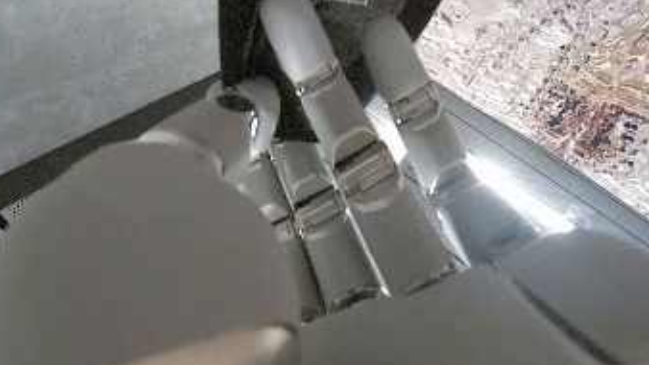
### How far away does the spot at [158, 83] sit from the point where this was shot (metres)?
About 1.248 m

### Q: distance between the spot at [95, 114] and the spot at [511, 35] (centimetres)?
About 107.2 cm

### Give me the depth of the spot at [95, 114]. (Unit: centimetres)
About 110.3 cm

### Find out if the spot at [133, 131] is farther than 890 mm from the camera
Yes

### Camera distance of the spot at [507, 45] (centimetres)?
About 34.1 cm

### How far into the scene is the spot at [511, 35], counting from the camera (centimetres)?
About 33.6 cm

